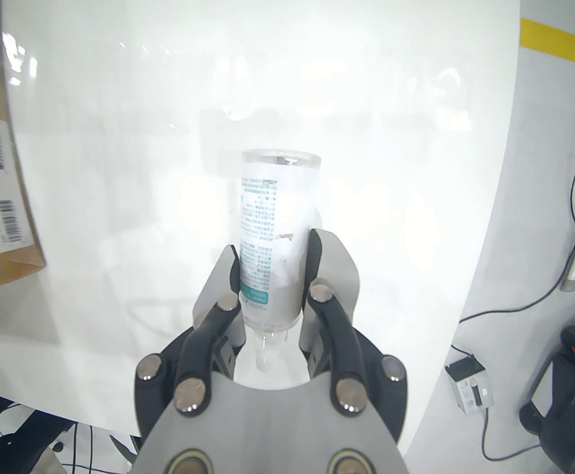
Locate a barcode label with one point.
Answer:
[13,212]

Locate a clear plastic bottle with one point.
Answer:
[274, 217]

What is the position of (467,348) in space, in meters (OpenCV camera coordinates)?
(0.686, 0.409, 0.784)

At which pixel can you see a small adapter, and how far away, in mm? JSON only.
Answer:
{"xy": [469, 385], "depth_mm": 734}

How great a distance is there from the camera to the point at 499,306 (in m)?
0.75

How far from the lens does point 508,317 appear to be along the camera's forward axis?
0.76m

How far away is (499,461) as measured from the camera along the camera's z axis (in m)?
0.91

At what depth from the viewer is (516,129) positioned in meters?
0.65

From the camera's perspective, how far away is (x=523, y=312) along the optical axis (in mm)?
754

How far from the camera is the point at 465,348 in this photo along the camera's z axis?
0.78m

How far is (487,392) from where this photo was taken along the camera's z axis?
73.5cm

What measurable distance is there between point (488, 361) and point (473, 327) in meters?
0.17

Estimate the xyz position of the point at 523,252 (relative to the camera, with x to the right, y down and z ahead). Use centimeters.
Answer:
(84.2, 4.7, 71.8)

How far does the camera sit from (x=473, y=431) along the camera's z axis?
34.65 inches
